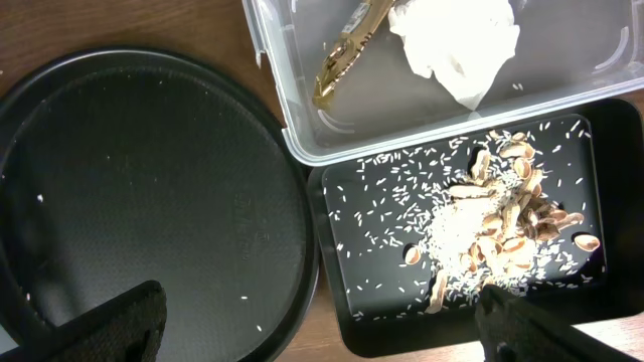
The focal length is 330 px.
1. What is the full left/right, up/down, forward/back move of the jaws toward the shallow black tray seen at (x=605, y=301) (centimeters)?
The shallow black tray seen at (x=605, y=301) is 26.5cm to the right, 15.6cm down and 15.8cm forward.
